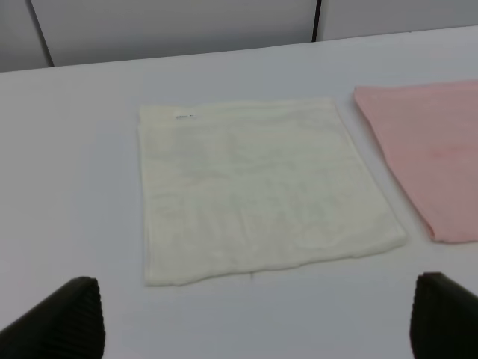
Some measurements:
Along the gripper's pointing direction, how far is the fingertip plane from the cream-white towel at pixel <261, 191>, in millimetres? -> About 341 mm.
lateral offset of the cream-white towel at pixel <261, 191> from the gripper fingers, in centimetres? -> Right 1.9 cm.
